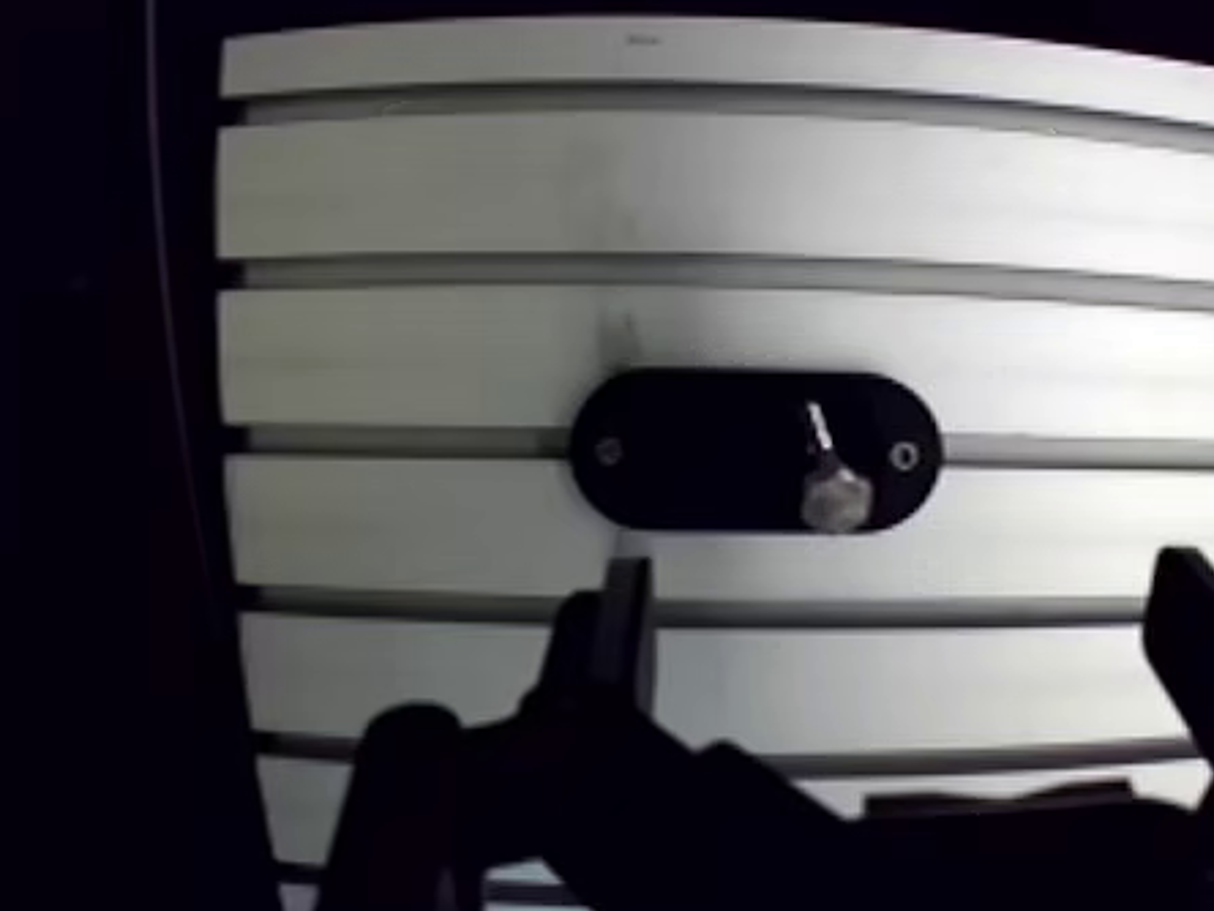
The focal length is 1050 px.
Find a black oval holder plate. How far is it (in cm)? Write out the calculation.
Location: (694, 459)
Opposite edges: (568, 448), (942, 454)
Size in the image = √((942 − 568)² + (454 − 448)²) = 374 px
Actual size ≈ 10.4 cm
Depth = focal length × actual size / size in the image = 1050 × 10.4 / 374 = 29.2 cm
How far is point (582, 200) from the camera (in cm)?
28.6
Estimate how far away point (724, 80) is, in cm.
28.2
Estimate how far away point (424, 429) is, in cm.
30.1
